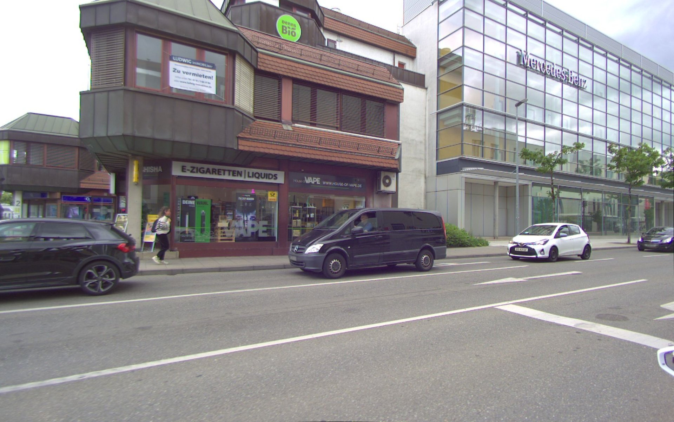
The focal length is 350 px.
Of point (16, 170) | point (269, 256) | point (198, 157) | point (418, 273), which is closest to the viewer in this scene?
point (418, 273)

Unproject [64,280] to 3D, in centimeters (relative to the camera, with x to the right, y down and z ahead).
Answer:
(-511, 119, 642)

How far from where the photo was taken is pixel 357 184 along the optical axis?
51.1 feet

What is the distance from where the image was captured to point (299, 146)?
13021mm

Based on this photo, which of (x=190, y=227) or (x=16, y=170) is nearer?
(x=190, y=227)

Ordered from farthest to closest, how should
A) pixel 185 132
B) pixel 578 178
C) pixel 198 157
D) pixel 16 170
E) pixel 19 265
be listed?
pixel 578 178, pixel 16 170, pixel 198 157, pixel 185 132, pixel 19 265

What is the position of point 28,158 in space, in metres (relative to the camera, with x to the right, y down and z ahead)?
(-23.74, -4.04, 26.38)

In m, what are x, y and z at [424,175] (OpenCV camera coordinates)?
(6.27, -2.69, 25.49)

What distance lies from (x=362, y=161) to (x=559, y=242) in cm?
845

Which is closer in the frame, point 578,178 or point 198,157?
point 198,157

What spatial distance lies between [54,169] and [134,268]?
2700cm

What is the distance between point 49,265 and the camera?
6298 mm

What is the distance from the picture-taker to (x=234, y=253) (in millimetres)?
12899

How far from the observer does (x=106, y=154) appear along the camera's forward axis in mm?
11491

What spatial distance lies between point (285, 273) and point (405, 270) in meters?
3.62

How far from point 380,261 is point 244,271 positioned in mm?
3884

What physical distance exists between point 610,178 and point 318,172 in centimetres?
3245

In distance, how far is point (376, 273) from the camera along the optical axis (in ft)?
31.9

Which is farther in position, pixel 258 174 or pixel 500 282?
pixel 258 174

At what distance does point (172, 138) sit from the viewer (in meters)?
10.7

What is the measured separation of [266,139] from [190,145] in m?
2.53

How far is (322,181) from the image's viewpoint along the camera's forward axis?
14.8 metres

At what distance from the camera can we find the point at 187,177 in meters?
12.1
